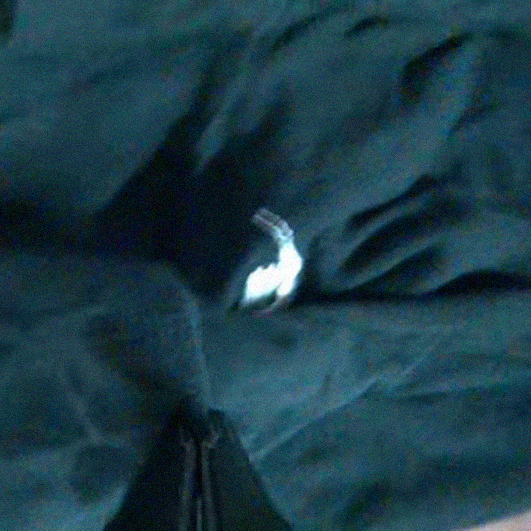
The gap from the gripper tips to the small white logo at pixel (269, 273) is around 6 centimeters.
